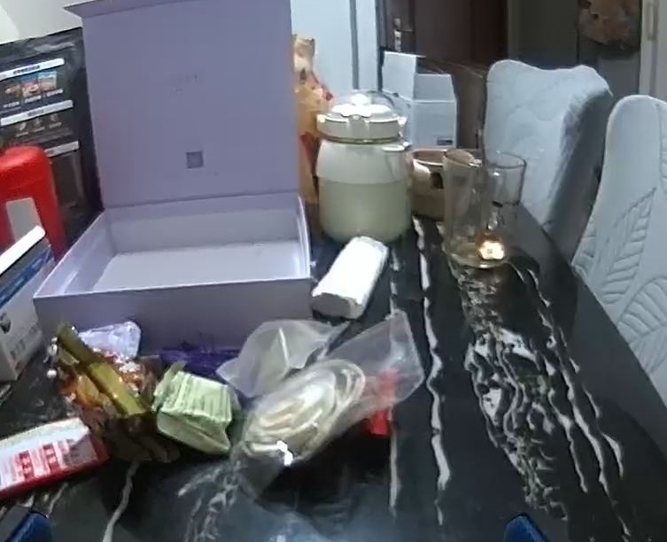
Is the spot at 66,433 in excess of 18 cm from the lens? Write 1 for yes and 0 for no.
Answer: 1
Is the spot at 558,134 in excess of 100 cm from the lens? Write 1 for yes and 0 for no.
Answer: 0
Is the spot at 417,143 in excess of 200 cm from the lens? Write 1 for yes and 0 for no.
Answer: 0
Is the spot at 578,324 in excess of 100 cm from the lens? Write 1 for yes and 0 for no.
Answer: 0
